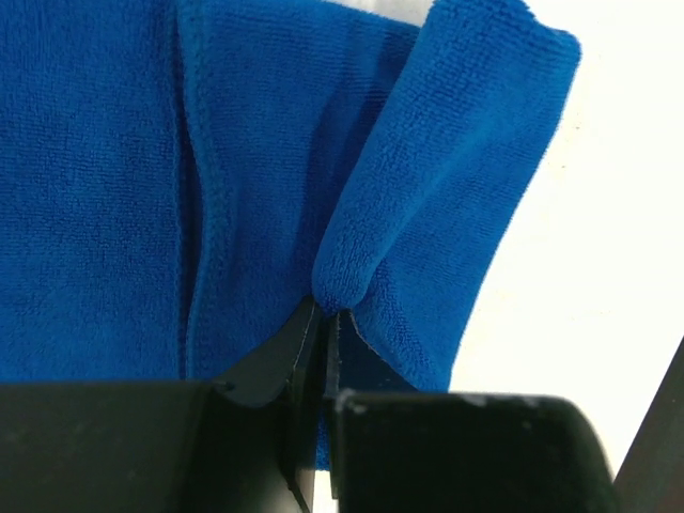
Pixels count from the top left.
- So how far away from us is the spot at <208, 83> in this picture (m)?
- That's 0.132m.
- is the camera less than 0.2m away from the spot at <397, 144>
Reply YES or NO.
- YES
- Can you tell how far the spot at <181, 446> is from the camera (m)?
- 0.031m or so.
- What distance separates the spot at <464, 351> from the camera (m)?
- 0.203m, roughly.
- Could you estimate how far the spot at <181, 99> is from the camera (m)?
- About 0.135m from the camera.
